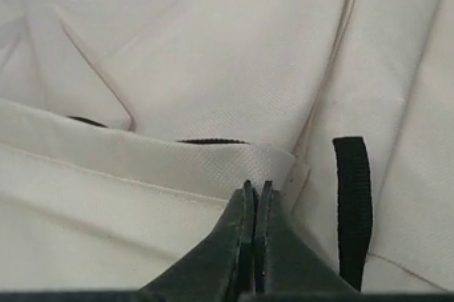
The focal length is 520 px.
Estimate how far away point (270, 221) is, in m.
0.12
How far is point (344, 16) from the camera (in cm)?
22.2
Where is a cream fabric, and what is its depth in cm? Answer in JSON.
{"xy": [292, 7], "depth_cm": 23.5}
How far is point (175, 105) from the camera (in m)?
0.23
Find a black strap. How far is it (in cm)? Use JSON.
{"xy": [350, 149], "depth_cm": 19.0}
